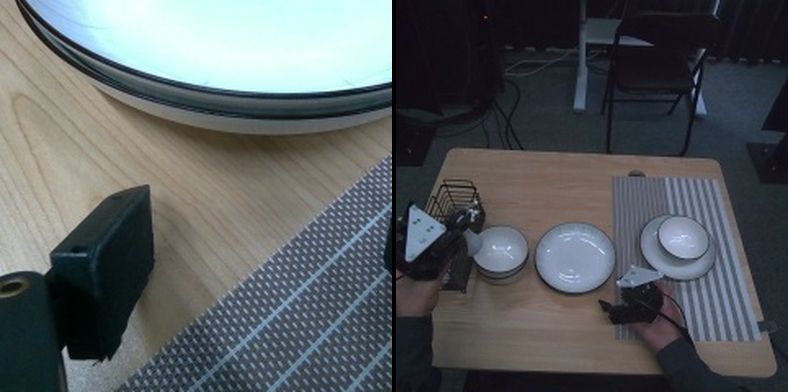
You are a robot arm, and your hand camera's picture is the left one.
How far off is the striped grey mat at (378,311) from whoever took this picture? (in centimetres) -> Around 9.3 cm.
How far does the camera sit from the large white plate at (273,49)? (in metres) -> Estimated at 0.127 m.
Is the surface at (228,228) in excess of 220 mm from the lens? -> No
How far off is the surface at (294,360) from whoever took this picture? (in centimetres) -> Approximately 8.9 cm.
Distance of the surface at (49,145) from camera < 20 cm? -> Yes
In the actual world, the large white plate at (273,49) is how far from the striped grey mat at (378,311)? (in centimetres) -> Straight line: 9.5 cm.
